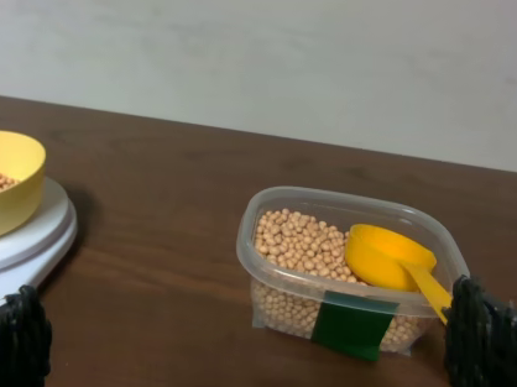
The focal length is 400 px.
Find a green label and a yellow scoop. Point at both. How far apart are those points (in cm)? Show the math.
Green label: pixel (349, 330), depth: about 27.2 cm
Yellow scoop: pixel (390, 261), depth: about 27.0 cm
Gap across the image: about 5.5 cm
Depth gap = 27.2 - 27.0 = 0.2 cm
Distance = sqrt(gap across the image^2 + depth gap^2) = sqrt(5.5^2 + 0.2^2) = 5.5 cm
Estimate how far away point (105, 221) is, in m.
0.40
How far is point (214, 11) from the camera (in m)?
0.55
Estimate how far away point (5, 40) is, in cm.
60.2
